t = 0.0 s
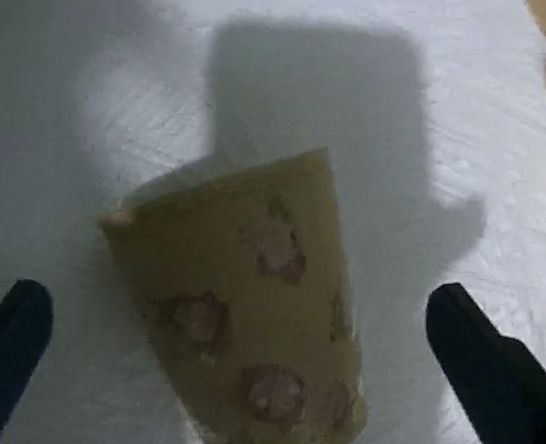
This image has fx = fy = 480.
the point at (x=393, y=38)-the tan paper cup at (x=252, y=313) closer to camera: the tan paper cup at (x=252, y=313)
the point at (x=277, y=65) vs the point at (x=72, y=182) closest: the point at (x=72, y=182)
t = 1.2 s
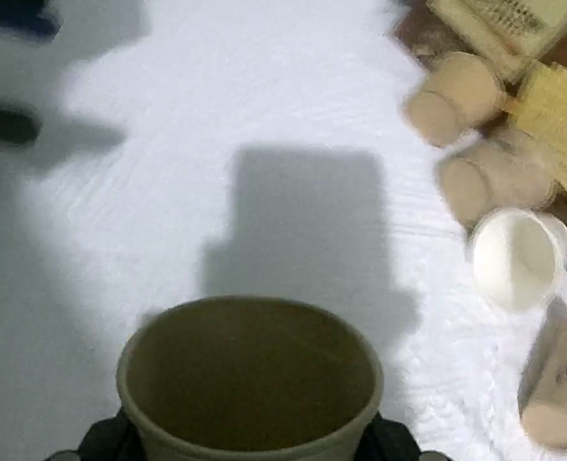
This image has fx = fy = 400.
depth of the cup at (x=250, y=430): 13 centimeters
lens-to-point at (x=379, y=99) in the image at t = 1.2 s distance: 32 centimeters
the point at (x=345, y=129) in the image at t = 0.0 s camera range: 21 centimeters
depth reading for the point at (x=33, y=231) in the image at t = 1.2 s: 18 centimeters
